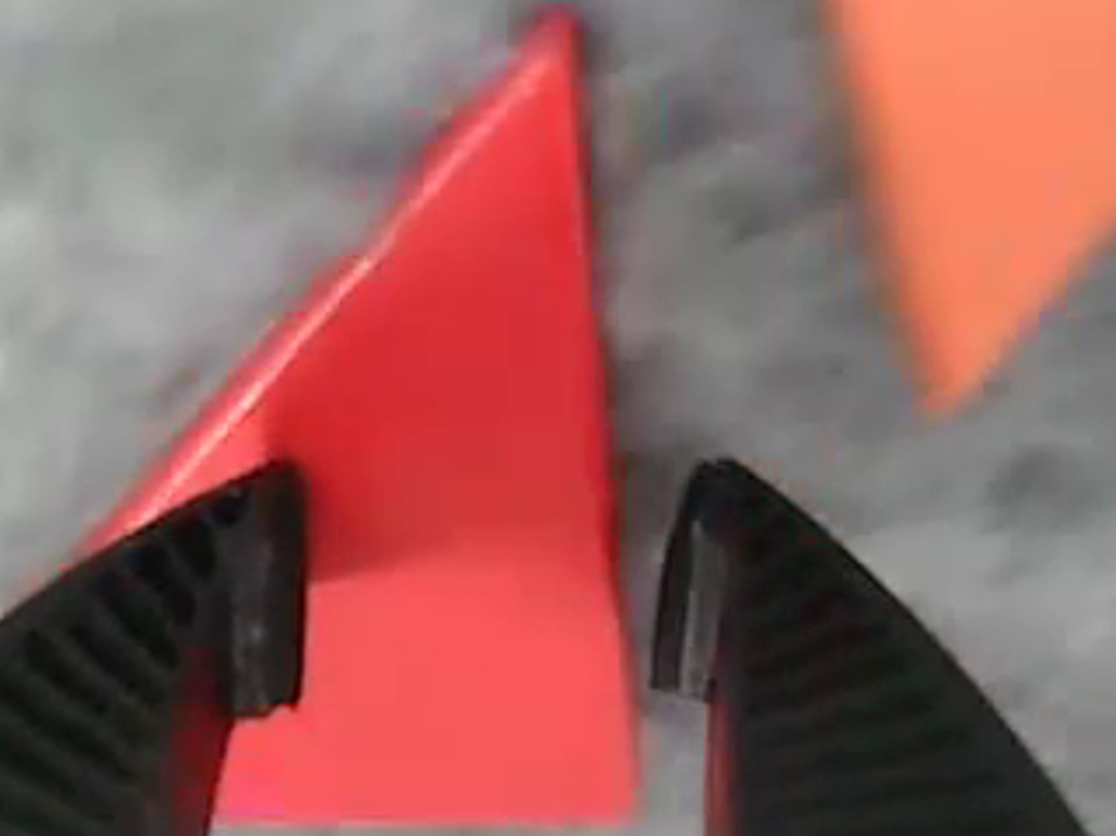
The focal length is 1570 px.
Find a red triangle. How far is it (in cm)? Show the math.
Location: (432, 386)
Opposite edges: (173, 454), (602, 418)
Span in the image = √((602 − 173)² + (454 − 418)²) = 431 px
Real span ≈ 3.3 cm
Distance from the camera = focal length × real span ÷ span in the image = 1570 × 3.3 ÷ 431 = 12.0 cm
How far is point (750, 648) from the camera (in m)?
0.102
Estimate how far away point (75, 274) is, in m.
0.118
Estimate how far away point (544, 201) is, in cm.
10.8
